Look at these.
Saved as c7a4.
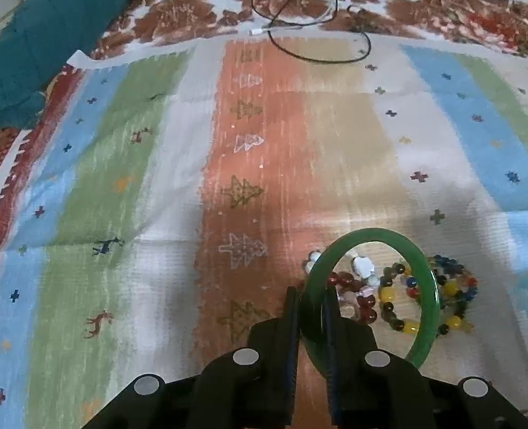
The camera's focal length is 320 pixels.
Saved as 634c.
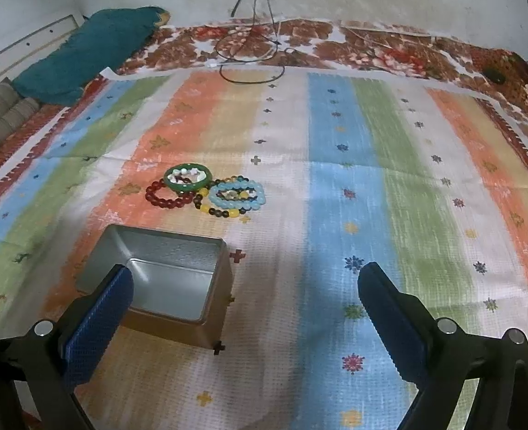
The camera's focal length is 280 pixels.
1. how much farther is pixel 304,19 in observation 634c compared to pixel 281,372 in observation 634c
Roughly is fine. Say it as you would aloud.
six hundred thirteen millimetres
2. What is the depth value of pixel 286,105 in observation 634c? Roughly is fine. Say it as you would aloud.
five hundred sixty-three millimetres
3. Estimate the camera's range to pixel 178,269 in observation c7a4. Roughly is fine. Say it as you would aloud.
two hundred seventy-two millimetres
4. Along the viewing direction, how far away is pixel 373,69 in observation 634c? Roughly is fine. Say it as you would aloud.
seven hundred eight millimetres
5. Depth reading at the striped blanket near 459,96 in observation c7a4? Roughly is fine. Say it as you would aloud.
four hundred three millimetres
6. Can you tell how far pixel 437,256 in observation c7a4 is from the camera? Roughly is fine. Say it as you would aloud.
two hundred fifty-seven millimetres
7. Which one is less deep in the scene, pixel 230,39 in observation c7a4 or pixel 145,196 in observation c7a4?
pixel 145,196 in observation c7a4
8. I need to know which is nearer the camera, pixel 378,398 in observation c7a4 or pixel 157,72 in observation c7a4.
pixel 378,398 in observation c7a4
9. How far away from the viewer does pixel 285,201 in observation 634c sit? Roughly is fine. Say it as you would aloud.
three hundred eighty-five millimetres
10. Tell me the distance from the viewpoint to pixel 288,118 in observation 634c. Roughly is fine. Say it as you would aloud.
five hundred twenty-seven millimetres
